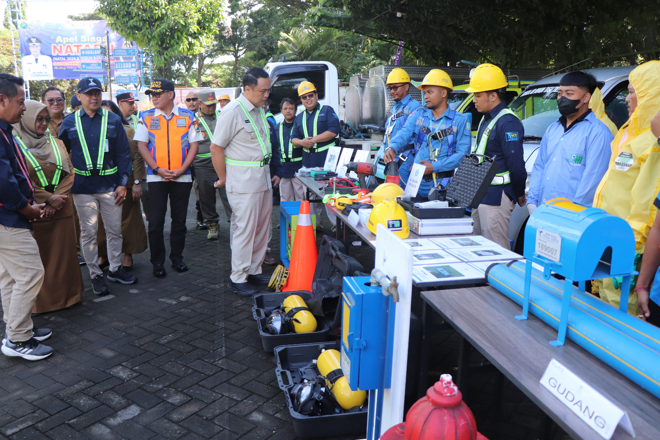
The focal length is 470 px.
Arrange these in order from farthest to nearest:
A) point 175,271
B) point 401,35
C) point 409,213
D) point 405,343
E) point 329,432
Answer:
point 401,35 → point 175,271 → point 409,213 → point 329,432 → point 405,343

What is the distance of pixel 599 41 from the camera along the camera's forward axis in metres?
9.66

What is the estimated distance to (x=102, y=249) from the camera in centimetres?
550

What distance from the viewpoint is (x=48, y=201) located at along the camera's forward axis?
13.2 ft

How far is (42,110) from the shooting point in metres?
3.88

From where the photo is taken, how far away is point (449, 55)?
12.5 metres

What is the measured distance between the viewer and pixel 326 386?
9.07 ft

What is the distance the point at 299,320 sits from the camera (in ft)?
11.6

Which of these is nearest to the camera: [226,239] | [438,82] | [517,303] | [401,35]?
[517,303]

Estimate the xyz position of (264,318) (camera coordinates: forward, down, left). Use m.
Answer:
(3.76, 0.78, 0.52)

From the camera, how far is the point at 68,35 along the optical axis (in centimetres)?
2472

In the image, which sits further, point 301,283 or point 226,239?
point 226,239

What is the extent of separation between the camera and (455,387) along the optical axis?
138cm

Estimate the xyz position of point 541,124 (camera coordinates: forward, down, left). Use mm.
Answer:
(5367, -1082, -2401)

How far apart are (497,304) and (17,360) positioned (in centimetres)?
349

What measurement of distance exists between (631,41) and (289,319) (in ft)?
31.5

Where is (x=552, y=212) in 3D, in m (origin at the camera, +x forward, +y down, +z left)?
(1.74, -0.03, -0.82)

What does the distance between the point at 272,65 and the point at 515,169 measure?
7.54m

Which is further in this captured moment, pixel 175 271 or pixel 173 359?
pixel 175 271

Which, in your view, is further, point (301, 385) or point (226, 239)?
point (226, 239)

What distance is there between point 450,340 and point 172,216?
3373mm

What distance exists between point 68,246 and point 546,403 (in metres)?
4.25

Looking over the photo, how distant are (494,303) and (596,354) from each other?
556 millimetres
